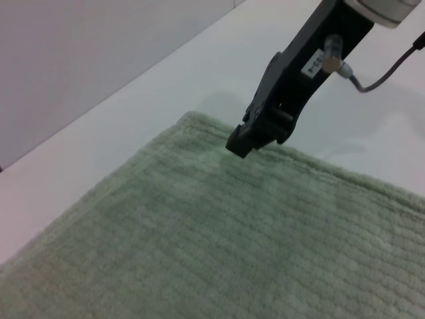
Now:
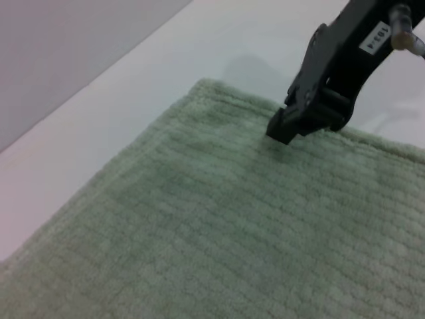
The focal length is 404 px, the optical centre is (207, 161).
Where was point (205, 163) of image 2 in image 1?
[187, 184]
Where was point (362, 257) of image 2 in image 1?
[318, 270]
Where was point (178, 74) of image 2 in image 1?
[169, 106]
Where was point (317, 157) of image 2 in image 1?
[286, 182]
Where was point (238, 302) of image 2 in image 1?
[207, 306]
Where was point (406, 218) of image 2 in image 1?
[359, 237]
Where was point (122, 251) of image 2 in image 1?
[107, 260]
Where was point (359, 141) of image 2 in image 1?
[323, 170]
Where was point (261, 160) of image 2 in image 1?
[237, 184]
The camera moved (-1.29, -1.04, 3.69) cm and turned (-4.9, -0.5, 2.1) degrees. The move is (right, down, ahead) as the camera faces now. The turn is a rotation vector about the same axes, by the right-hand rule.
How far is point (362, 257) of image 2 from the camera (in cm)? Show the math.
Match in image 1: (318, 270)
Lens distortion: small
Without the rotation = (318, 270) rotated by (4.9, 0.5, -2.1) degrees = (323, 230)
Parallax in x = 323 - 362 = -39 px
Pixels from centre = 323 - 207 = 116 px
Depth = (focal length * move right - pixels from centre * move ahead) / parallax = (404 * (-1.29) - 116 * 3.69) / (-39) = (-521.16 - 428.04) / (-39) = -949.2 / (-39) = 24.3 cm
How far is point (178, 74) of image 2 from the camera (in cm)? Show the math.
Match in image 1: (169, 106)
Lens distortion: small
Without the rotation = (169, 106) rotated by (4.9, 0.5, -2.1) degrees = (169, 72)
Parallax in x = 169 - 178 = -9 px, too small to triangulate
Depth by eye ≈ 39.6 cm
